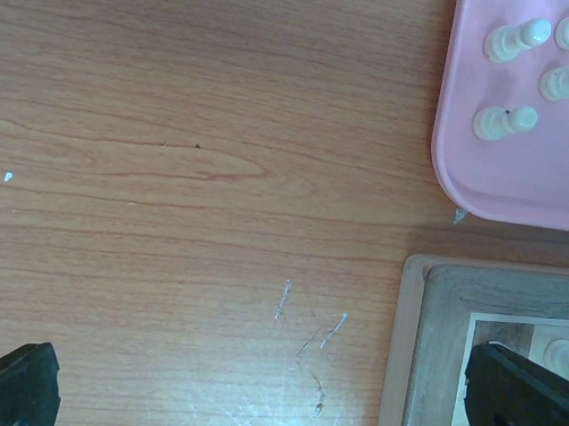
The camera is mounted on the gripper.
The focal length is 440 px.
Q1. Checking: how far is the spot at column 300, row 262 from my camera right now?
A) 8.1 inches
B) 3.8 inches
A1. A

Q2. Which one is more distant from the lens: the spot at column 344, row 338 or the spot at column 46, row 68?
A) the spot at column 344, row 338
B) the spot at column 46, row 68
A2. A

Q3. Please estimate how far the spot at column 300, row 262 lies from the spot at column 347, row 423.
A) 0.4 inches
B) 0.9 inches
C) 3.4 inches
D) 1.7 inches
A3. C

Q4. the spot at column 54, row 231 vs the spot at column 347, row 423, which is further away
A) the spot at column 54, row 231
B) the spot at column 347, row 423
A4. B

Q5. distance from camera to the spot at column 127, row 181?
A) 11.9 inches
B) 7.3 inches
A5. B

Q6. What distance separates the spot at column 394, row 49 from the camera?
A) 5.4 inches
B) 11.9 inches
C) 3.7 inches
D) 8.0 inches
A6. D

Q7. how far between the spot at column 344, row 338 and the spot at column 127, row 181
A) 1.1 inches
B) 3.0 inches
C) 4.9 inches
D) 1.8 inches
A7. C

